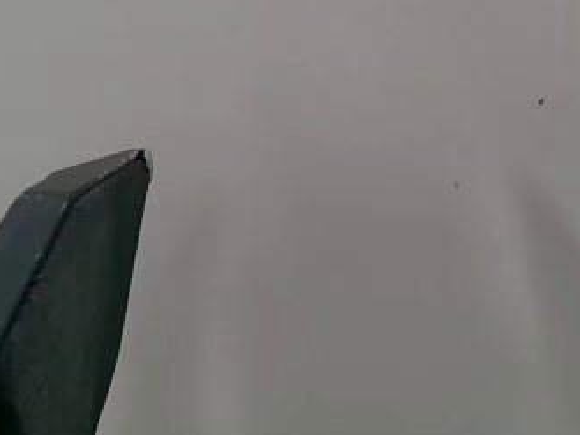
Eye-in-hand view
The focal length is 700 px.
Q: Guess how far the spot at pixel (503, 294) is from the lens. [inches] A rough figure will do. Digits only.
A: 6
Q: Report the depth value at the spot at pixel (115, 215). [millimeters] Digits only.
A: 91
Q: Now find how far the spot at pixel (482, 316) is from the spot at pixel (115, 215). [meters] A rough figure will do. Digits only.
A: 0.09
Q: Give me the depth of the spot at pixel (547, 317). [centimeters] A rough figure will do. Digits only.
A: 15
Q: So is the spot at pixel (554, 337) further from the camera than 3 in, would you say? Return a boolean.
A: true
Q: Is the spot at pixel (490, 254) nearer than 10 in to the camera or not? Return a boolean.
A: true
